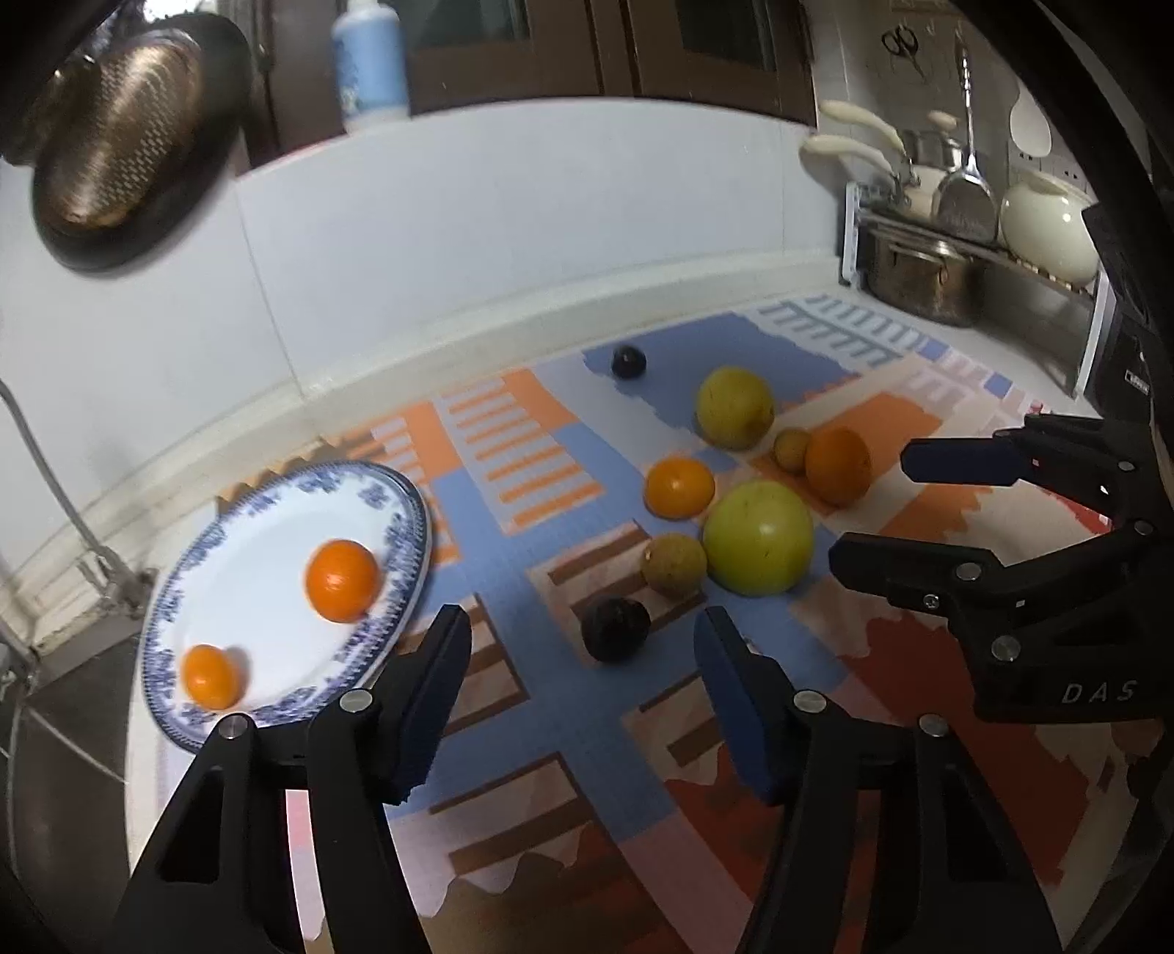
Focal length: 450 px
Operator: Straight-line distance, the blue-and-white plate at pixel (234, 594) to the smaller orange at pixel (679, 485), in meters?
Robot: 0.273 meters
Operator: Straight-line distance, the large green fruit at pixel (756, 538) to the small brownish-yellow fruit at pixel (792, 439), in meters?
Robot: 0.099 meters
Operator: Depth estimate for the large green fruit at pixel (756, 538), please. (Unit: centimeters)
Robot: 16.7 centimeters or so.
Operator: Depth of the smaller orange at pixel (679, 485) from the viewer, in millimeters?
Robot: The depth is 215 millimeters.
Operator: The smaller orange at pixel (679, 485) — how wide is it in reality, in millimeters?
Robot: I'd say 36 millimeters.
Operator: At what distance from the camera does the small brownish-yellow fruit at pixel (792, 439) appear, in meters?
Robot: Maybe 0.235 meters.
